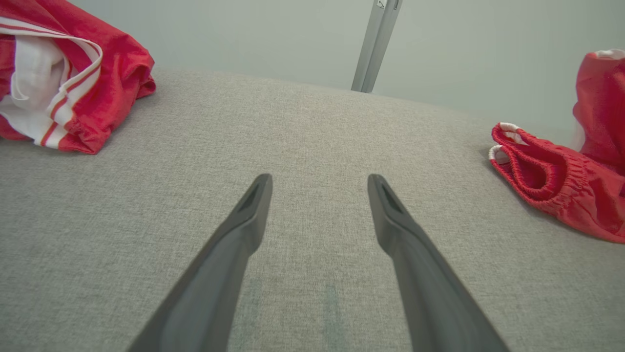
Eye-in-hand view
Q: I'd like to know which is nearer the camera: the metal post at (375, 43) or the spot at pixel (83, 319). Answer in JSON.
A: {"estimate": "spot at pixel (83, 319)"}
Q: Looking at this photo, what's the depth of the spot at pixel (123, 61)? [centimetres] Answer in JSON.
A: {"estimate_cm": 23.5}
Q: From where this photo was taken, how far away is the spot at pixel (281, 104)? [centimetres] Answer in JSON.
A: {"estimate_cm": 31.2}
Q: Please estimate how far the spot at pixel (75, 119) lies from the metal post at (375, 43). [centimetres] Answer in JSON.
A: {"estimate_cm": 66.8}
